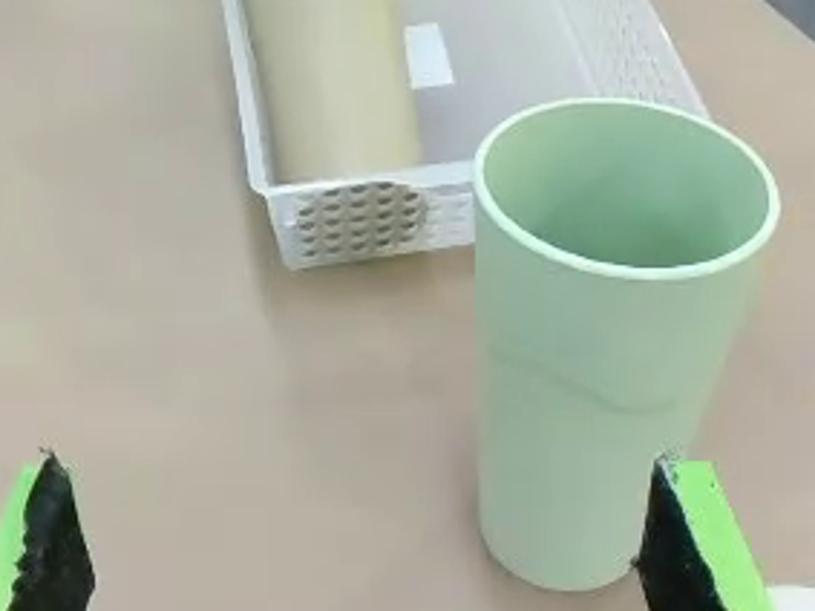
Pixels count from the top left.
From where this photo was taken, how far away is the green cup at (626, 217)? Approximately 0.34 m.
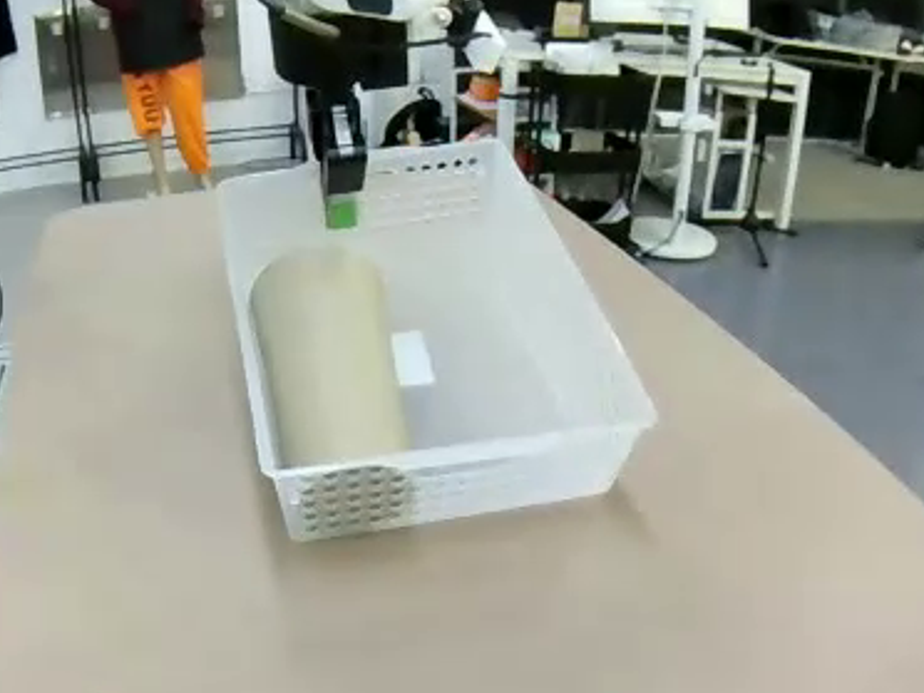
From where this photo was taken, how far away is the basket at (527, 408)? Approximately 0.62 m.
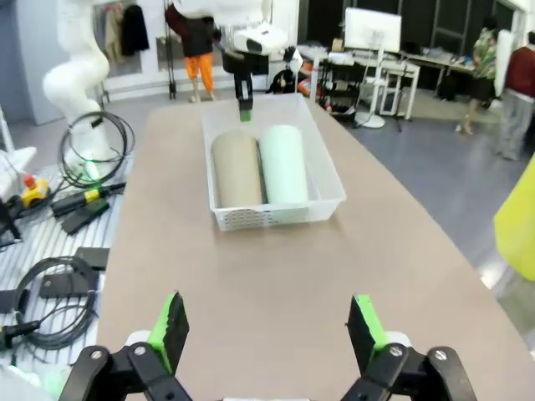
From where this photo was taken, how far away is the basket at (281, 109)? Approximately 0.62 m.
